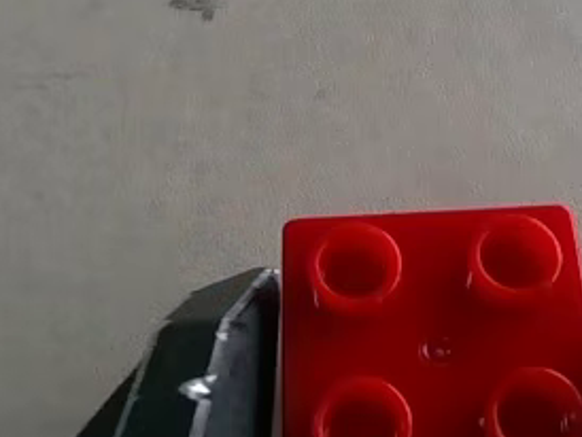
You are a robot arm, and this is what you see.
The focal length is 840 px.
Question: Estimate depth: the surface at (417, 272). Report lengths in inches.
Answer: 3.6 inches

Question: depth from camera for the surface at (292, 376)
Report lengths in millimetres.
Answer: 86 millimetres

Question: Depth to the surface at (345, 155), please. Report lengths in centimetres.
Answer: 13.6 centimetres

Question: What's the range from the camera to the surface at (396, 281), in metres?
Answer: 0.090 metres

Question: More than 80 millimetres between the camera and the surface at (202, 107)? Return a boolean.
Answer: True

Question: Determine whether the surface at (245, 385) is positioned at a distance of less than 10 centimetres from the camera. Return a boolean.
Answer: True

